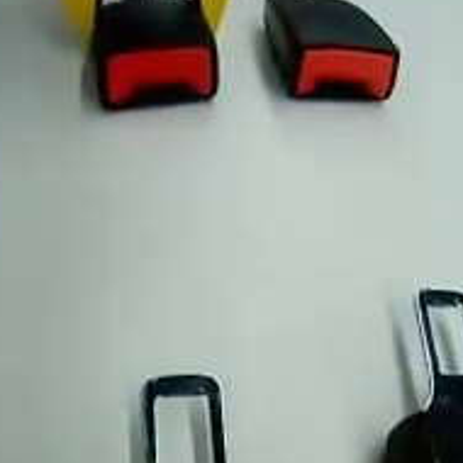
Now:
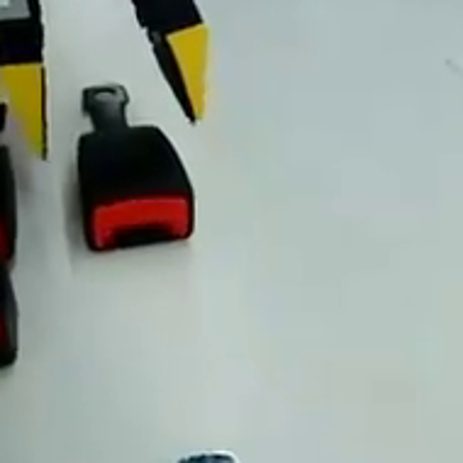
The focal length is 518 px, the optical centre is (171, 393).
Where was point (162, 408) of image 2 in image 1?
[391, 254]
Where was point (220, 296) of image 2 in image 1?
[429, 161]
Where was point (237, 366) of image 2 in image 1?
[455, 228]
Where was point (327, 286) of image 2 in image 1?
out of view
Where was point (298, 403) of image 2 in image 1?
out of view
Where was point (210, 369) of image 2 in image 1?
[432, 225]
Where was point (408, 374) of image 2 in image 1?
out of view
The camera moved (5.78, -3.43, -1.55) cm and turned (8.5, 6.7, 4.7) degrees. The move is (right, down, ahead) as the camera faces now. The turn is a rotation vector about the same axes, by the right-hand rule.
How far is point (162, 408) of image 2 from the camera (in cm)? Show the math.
Same point in image 1: (391, 254)
Lens distortion: too large to triangulate
Estimated depth ≈ 19.6 cm
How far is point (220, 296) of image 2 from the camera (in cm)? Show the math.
Same point in image 1: (429, 161)
Lens distortion: too large to triangulate
Estimated depth ≈ 22.4 cm
